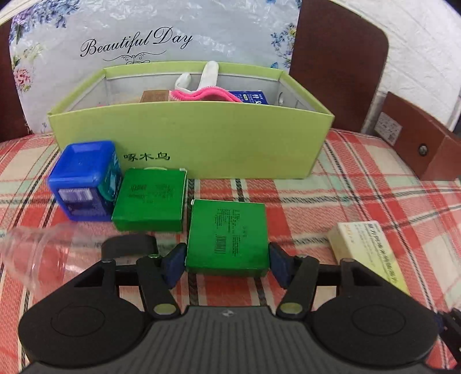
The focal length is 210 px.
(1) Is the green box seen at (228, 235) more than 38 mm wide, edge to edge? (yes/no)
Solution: yes
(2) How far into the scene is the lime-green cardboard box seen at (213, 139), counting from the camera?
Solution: roughly 190 mm
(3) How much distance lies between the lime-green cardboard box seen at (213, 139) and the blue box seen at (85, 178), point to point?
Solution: roughly 115 mm
